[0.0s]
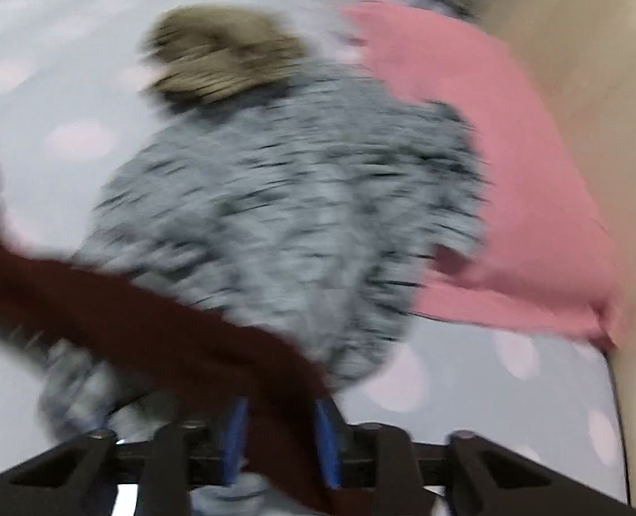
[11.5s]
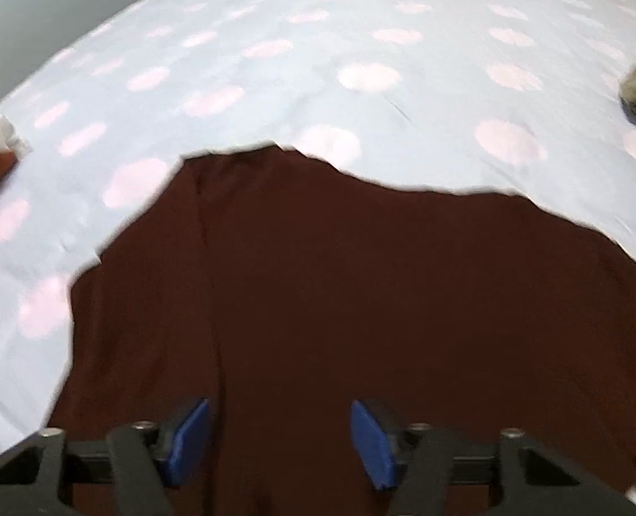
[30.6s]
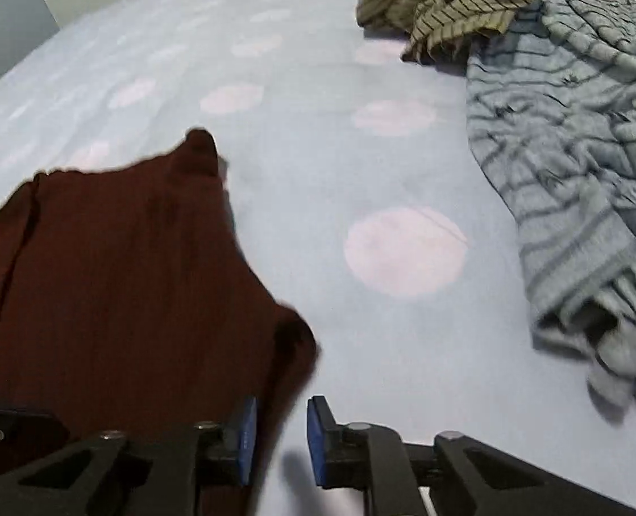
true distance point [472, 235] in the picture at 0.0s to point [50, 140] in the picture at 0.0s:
16.8 inches
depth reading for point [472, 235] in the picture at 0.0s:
16.3 inches
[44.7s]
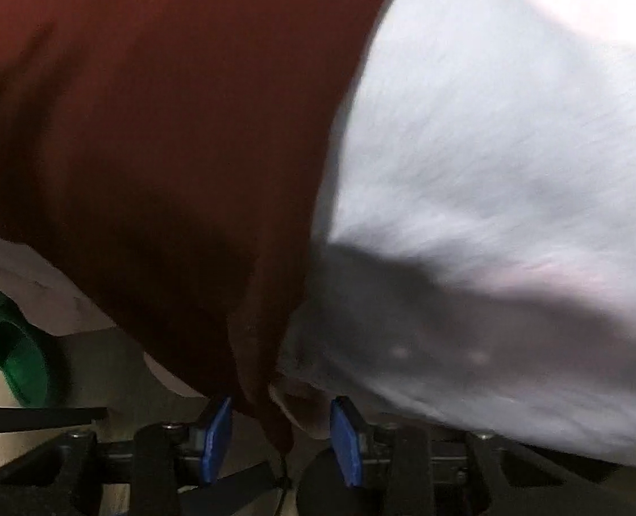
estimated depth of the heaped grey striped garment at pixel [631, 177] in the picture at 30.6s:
9.4 inches
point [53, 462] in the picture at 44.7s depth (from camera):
2.7 inches
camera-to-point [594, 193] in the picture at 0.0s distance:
25.2 inches
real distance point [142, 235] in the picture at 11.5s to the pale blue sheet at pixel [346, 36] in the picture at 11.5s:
16.9 inches
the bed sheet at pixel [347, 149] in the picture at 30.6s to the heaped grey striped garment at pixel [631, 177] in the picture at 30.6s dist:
8.6 inches
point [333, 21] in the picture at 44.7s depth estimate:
3.4 inches
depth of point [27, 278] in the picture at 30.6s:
11.6 inches
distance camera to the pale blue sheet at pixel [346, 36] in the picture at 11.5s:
22.1 inches
